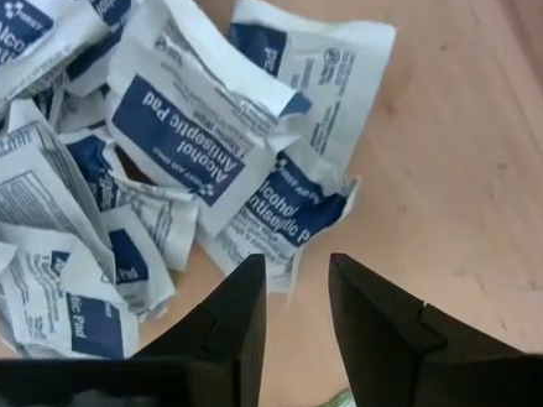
(1) depth from camera for pixel [225, 95]
(Unit: cm) No need to be exact.
Solution: 10
(2) For this image, determine the depth of pixel [285, 243]. (Unit: cm) No need to be exact.
Solution: 11
(3) What's the depth to pixel [149, 165] (cm)? No need to be exact.
Solution: 11
(4) What's the distance from my viewpoint to pixel [439, 109] (cm)? No need to be exact.
Solution: 11
(5) At what distance from the camera does pixel [97, 111] appear (cm)? No need to be exact.
Solution: 12
